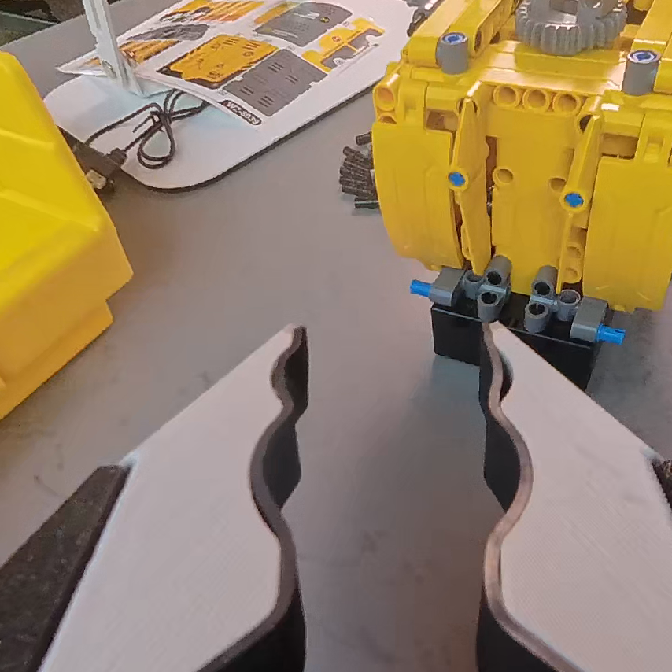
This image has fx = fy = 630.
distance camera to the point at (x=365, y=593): 179 millimetres
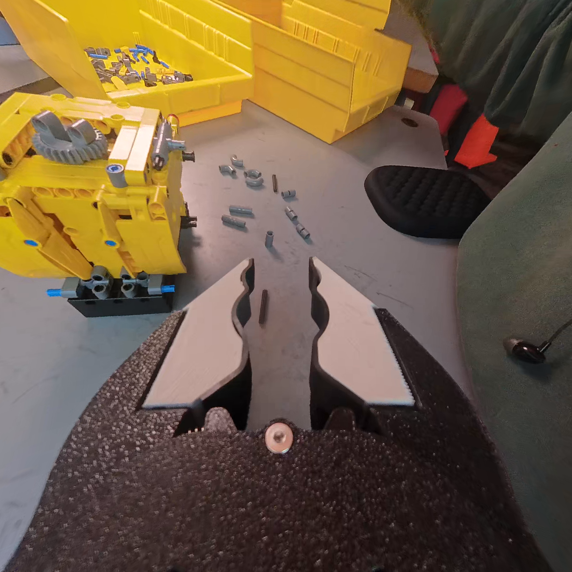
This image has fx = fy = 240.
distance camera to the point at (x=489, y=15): 291 millimetres
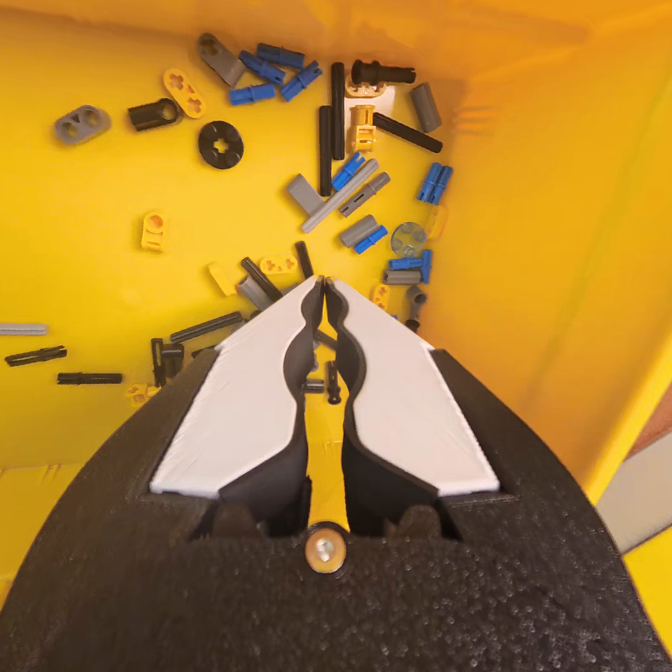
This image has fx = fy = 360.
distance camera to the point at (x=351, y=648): 45 millimetres
